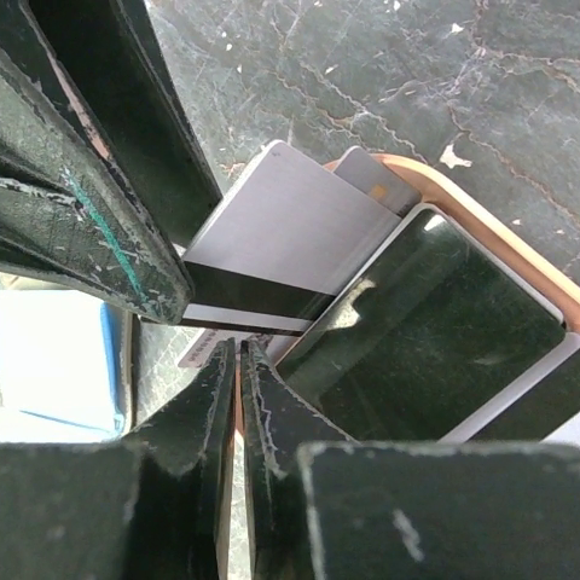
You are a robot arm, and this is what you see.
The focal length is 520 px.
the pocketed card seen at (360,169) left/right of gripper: Right
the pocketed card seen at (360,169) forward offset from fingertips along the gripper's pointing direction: 1.3 inches
